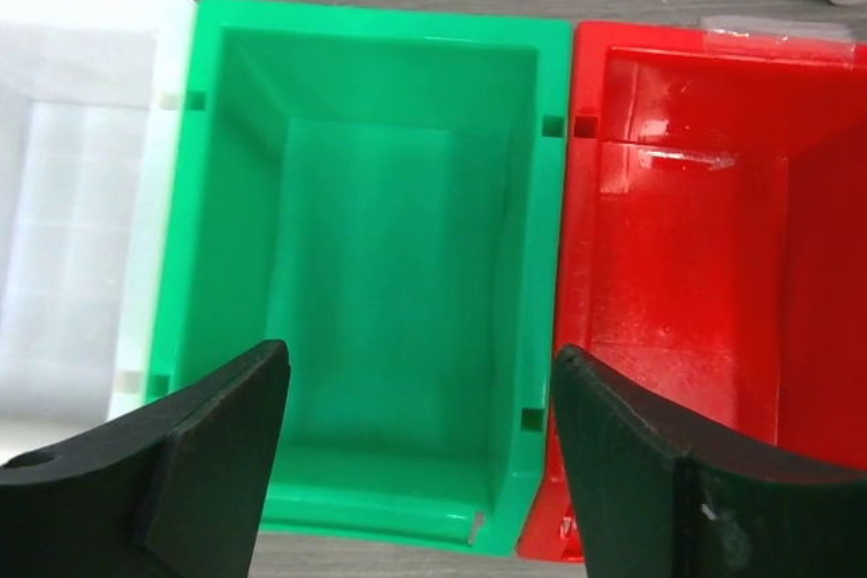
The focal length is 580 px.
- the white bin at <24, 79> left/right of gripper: left
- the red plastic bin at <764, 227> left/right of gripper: right
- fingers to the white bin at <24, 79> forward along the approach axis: 13.7 centimeters
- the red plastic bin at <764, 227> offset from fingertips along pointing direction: 9.6 centimeters
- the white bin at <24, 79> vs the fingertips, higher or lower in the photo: higher
